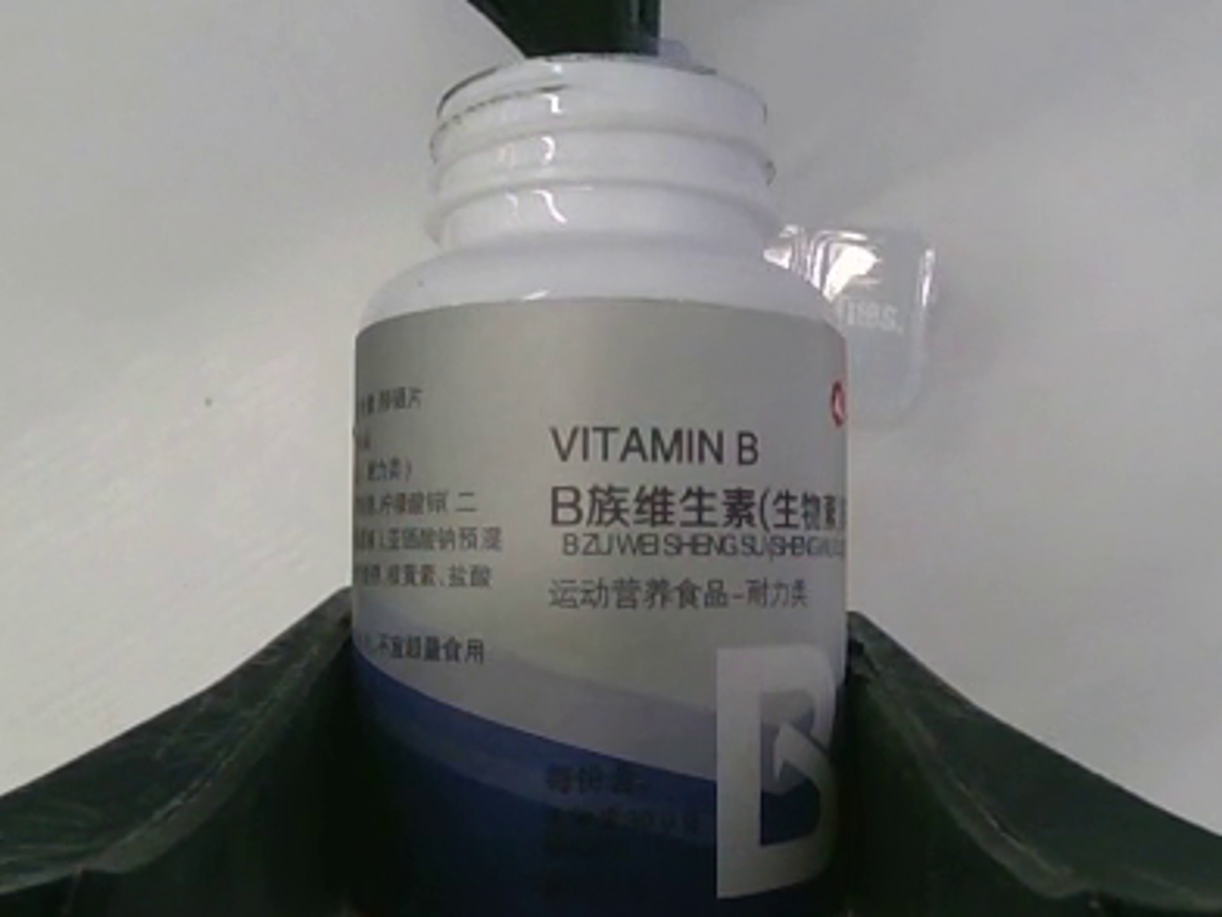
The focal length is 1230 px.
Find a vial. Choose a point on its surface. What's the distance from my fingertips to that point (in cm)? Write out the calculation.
Where the fingertips would meet: pixel (598, 633), depth ≈ 14.9 cm
Vial: pixel (600, 394), depth ≈ 10.3 cm
Forward = object depth − fingertip depth = 10.3 − 14.9 = -4.6 cm
Right of the fingertips ≈ 0.1 cm
Down from the fingertips ≈ -2.6 cm
Total distance = √(forward² + right² + down²) = √((-4.6)² + 0.1² + (-2.6)²) = 5.3 cm
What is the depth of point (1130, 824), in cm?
8.1
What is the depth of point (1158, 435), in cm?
29.6
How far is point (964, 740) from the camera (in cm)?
9.9
